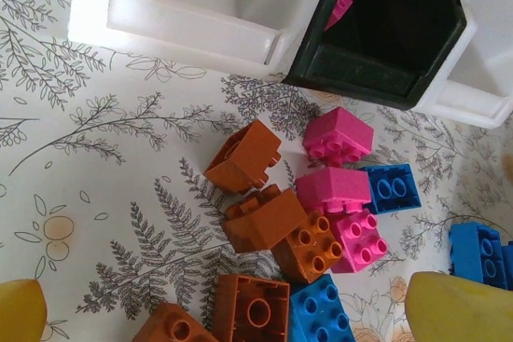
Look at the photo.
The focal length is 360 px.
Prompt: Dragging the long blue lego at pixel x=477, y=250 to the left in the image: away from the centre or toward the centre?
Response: toward the centre

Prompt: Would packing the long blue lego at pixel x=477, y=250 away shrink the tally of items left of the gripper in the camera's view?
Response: no

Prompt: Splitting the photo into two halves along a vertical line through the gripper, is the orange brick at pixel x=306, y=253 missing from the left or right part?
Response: left

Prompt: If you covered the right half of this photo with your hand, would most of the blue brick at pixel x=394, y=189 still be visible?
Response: no

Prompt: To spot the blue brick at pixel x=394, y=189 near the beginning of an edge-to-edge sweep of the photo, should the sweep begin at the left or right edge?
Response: right

